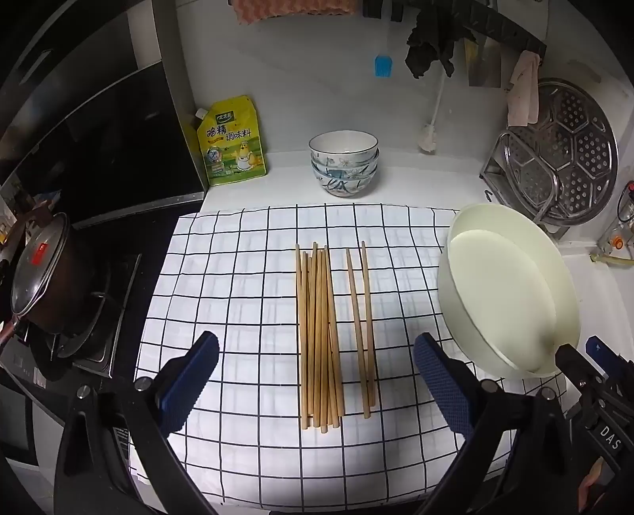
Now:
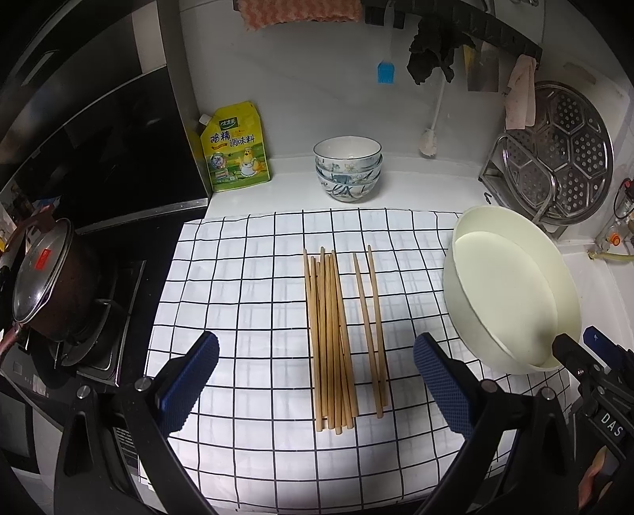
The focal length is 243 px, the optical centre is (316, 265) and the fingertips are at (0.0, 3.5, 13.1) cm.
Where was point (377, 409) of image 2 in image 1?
[364, 409]
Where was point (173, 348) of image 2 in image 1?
[164, 341]
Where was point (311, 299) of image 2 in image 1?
[301, 295]
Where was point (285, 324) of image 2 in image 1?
[274, 320]
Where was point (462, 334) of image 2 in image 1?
[455, 335]
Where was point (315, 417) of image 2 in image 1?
[300, 415]
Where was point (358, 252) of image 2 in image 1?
[352, 248]
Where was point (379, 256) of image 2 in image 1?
[373, 252]
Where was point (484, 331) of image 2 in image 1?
[476, 333]
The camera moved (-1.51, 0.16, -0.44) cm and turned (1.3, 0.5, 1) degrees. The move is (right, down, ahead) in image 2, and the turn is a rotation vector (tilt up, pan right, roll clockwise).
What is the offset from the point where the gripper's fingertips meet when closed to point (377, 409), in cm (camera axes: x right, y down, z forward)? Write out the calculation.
Same point in image 1: (364, 409)
Lens distortion: too large to triangulate
Estimated depth ≈ 23.8 cm
Right of the camera ≈ 7.0 cm
Down from the camera ≈ 16.5 cm
From the fingertips = (right, down, depth) − fingertips = (7.0, 16.5, 23.8) − (0.0, 3.5, 13.1) = (7.0, 13.0, 10.7) cm
Between the fingers? no
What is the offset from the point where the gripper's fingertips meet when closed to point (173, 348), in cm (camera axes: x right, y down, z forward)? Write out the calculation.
Same point in image 1: (164, 341)
Lens distortion: too large to triangulate
Estimated depth ≈ 27.3 cm
Right of the camera ≈ -19.2 cm
Down from the camera ≈ 11.2 cm
From the fingertips = (right, down, depth) − fingertips = (-19.2, 11.2, 27.3) − (0.0, 3.5, 13.1) = (-19.2, 7.7, 14.2) cm
Between the fingers? no
